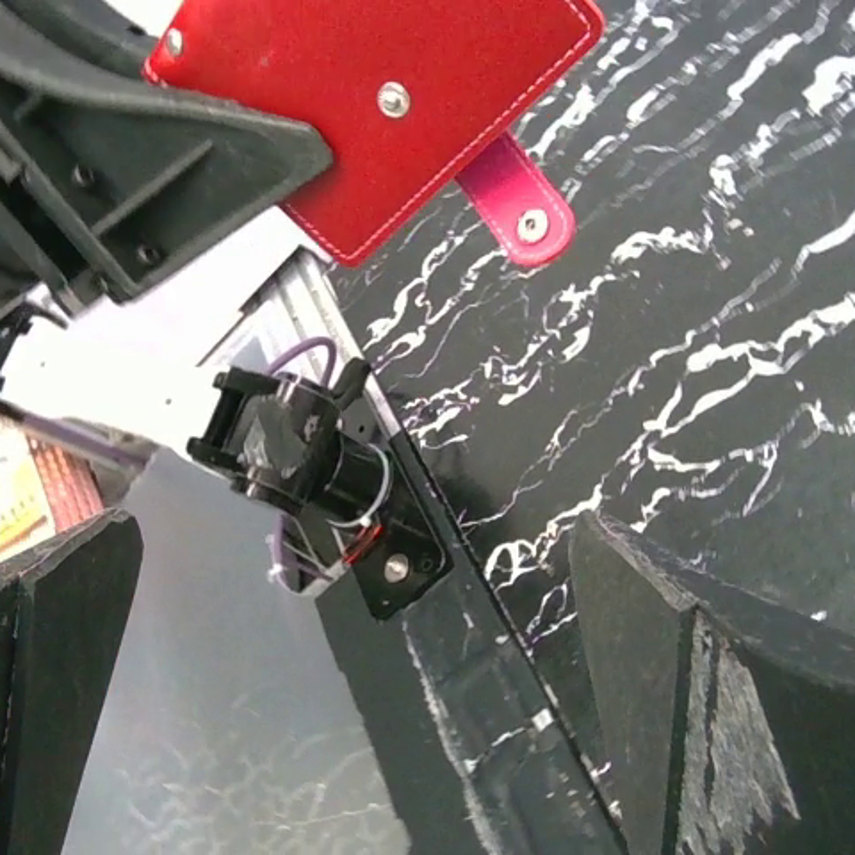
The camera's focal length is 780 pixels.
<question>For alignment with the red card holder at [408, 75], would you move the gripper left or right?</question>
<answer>Going by the photo, right.</answer>
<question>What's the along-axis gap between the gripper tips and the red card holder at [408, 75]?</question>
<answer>Around 11.4 centimeters to go.</answer>
